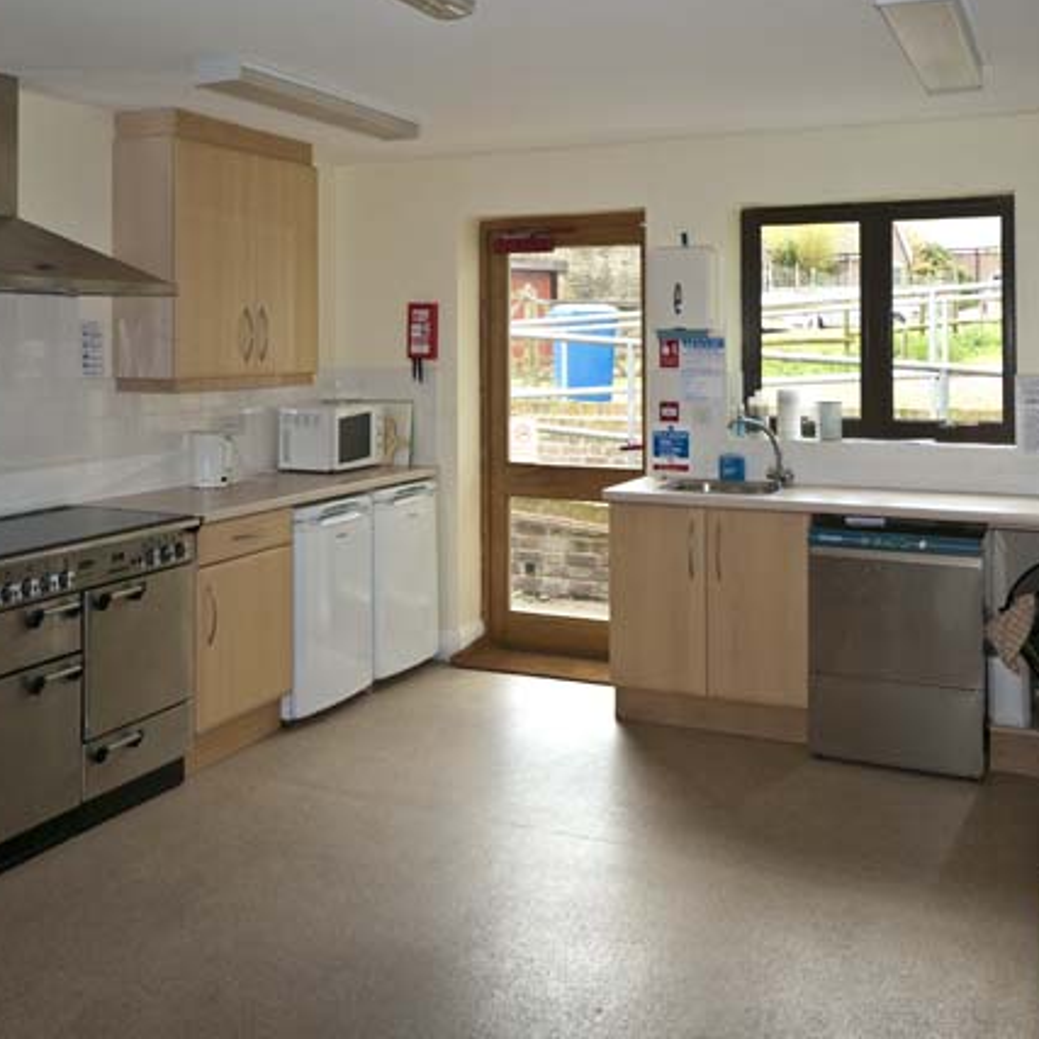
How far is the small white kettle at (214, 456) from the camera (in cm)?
512.9
